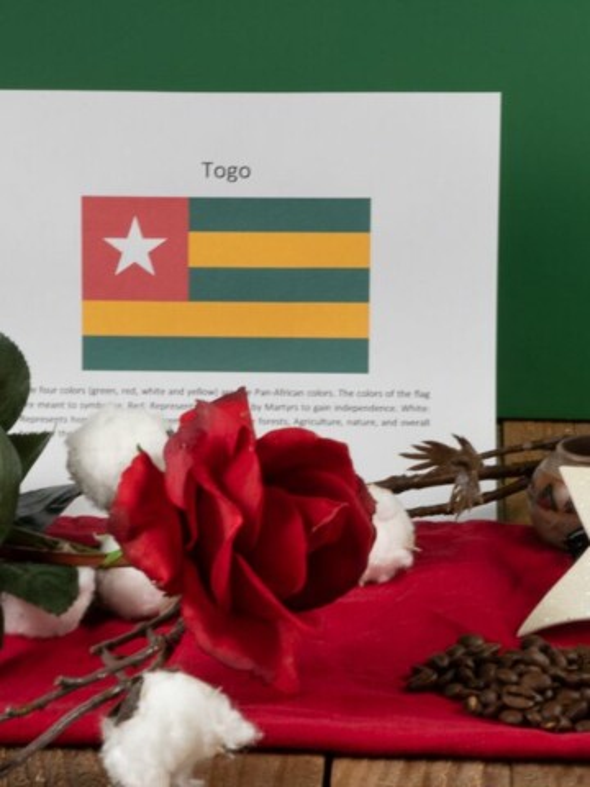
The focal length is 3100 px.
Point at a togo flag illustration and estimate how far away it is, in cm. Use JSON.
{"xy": [226, 282], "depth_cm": 168.3}
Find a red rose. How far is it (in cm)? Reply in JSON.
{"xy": [245, 530], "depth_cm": 125.2}
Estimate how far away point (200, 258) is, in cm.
168.3
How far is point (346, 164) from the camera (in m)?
1.675
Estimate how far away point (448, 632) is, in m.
1.434
